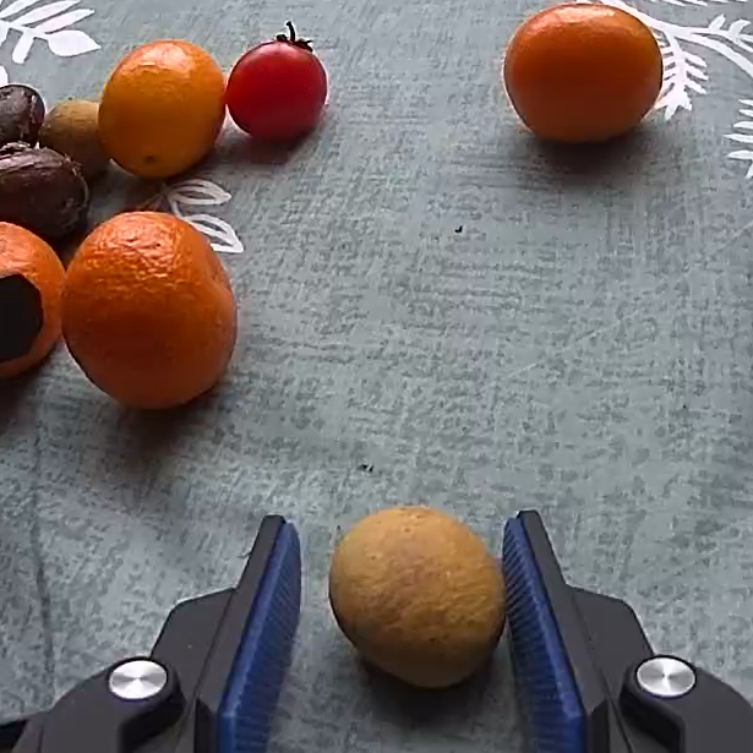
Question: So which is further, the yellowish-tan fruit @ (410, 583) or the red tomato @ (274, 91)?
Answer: Probably the red tomato.

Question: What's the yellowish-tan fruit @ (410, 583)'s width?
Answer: roughly 1.0 inches

